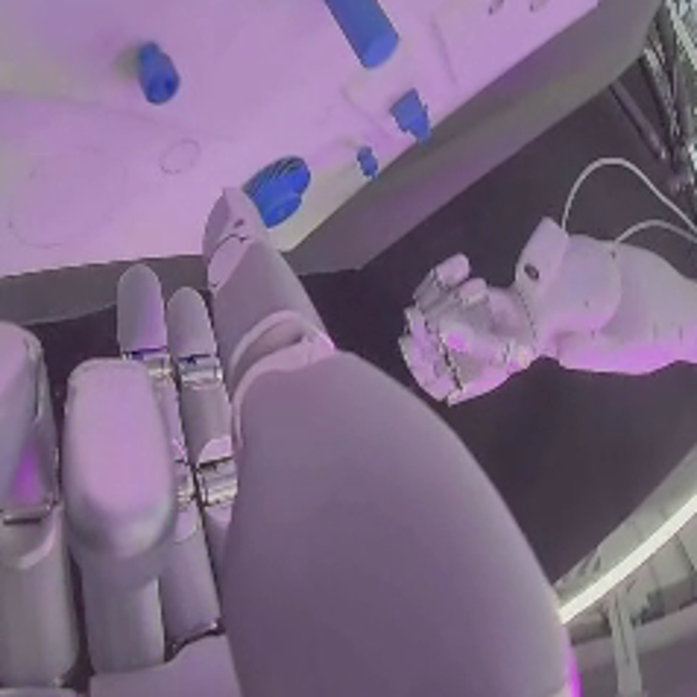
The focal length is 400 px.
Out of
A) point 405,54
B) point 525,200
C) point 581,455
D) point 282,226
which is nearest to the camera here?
point 405,54

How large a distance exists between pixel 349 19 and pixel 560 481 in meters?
1.088

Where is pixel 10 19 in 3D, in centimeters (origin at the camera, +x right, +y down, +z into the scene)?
(-10.1, -8.7, 7.9)

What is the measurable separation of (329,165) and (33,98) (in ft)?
0.824

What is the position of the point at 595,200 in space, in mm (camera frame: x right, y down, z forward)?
(496, -240, 699)

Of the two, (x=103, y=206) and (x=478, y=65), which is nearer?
(x=103, y=206)

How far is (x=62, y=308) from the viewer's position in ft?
0.817

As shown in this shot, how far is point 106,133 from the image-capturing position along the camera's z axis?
15.1 cm

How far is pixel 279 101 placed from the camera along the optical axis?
0.707 feet

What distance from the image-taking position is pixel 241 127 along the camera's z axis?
21.5 centimetres

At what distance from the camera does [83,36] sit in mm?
105

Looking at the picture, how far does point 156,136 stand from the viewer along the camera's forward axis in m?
0.175

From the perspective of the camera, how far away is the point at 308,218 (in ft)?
1.377

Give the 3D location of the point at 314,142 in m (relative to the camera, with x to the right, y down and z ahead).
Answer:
(-0.023, -0.125, 0.284)

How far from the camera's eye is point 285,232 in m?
0.416

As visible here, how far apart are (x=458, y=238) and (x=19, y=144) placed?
0.794m

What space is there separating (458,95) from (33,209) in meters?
0.346

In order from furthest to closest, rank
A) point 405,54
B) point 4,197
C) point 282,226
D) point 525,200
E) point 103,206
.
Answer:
1. point 525,200
2. point 282,226
3. point 405,54
4. point 103,206
5. point 4,197

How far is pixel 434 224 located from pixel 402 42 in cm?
62.4

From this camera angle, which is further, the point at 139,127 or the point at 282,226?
the point at 282,226

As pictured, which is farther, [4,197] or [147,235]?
[147,235]

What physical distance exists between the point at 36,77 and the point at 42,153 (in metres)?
0.037

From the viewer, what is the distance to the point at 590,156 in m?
0.686
